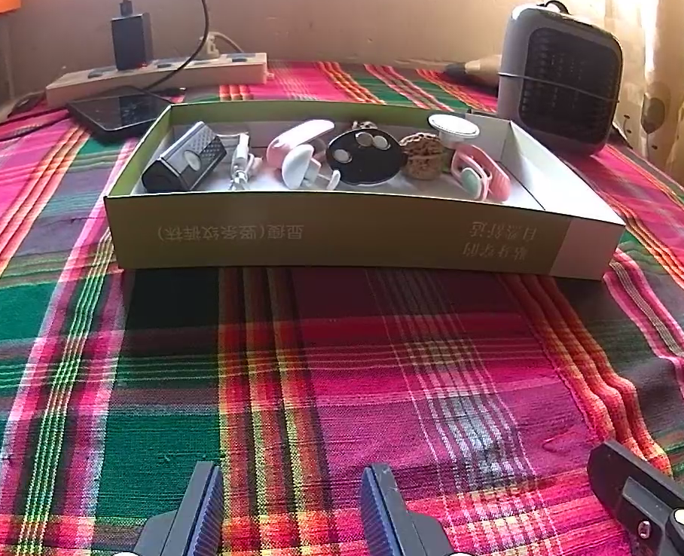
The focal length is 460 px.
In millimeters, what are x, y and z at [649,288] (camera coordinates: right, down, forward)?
(180, -3, 229)

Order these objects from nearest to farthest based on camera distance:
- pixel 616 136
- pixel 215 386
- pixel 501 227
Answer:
pixel 215 386
pixel 501 227
pixel 616 136

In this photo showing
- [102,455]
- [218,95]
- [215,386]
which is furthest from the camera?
[218,95]

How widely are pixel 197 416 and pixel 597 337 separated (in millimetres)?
170

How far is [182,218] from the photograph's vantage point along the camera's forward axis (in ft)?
0.57

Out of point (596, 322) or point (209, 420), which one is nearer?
point (209, 420)

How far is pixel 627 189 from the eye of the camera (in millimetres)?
359

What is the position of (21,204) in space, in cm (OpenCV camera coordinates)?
(-19.8, -5.5, 24.0)

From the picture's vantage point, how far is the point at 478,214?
0.623 ft

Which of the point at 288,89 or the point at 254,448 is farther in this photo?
the point at 288,89

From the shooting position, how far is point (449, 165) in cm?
28.4

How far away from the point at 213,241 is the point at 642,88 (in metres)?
0.61

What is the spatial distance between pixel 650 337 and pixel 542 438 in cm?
10.3

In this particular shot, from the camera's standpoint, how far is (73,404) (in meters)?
0.13

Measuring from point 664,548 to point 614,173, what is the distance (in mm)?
399

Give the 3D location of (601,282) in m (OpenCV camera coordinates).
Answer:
(0.139, -0.003, 0.222)

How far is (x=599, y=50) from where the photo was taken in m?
0.34

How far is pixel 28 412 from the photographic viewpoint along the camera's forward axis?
4.95 inches

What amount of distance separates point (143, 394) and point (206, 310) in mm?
46

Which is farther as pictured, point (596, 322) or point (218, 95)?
point (218, 95)

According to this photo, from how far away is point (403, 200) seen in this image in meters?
0.18

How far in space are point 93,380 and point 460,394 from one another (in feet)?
0.42

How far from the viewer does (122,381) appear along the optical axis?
14.2 cm
